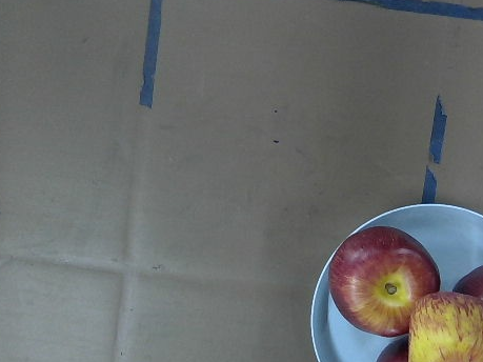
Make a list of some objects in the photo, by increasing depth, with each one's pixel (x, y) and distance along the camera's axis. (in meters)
- red apple: [377, 277]; 0.327 m
- blue tape strip: [437, 139]; 0.388 m
- blue tape strip: [429, 190]; 0.391 m

